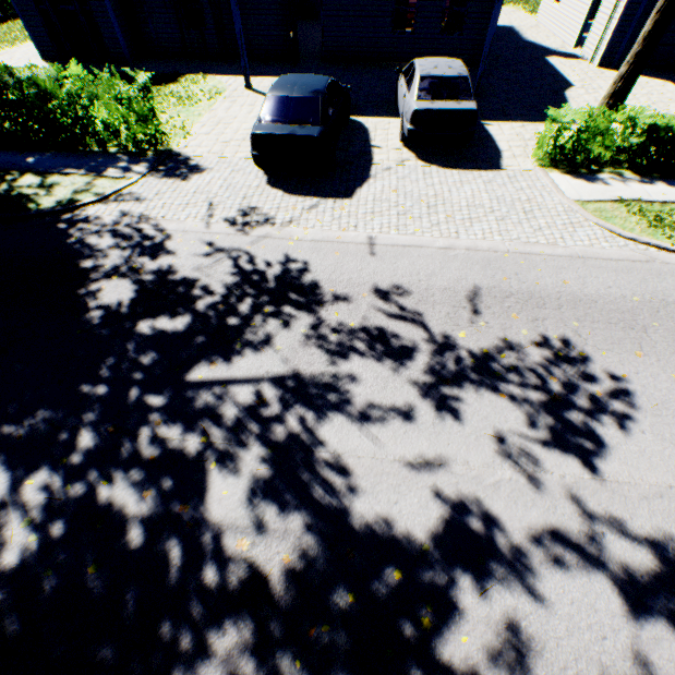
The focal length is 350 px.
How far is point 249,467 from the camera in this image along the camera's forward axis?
4271 millimetres

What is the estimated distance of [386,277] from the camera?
253 inches

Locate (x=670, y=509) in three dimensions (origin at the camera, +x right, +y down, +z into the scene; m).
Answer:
(3.76, 1.95, 3.92)

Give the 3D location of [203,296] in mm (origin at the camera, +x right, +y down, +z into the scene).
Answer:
(-2363, -729, 6159)

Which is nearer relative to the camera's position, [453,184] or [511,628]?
[511,628]

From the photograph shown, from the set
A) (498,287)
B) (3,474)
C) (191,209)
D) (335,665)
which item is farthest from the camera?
(191,209)

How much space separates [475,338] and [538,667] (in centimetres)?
381

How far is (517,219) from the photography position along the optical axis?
7569mm

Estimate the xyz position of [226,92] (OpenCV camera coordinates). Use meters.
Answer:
(-4.18, -9.21, 13.15)

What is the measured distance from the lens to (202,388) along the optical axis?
4970 millimetres

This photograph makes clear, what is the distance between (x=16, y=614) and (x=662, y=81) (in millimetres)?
23008

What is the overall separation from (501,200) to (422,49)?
11722 millimetres

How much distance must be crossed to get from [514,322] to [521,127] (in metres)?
8.70

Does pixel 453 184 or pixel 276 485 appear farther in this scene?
pixel 453 184

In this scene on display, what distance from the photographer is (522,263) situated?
665cm

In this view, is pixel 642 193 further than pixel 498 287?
Yes

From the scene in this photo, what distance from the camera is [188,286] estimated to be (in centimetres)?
632

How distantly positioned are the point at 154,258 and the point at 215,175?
11.0 ft

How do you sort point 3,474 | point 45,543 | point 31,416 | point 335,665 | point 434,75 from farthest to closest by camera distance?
point 434,75
point 31,416
point 3,474
point 45,543
point 335,665

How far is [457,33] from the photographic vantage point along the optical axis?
1462 centimetres

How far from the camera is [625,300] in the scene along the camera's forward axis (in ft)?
19.8

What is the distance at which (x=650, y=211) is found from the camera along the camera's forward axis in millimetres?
7564

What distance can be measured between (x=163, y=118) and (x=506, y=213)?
1105 centimetres
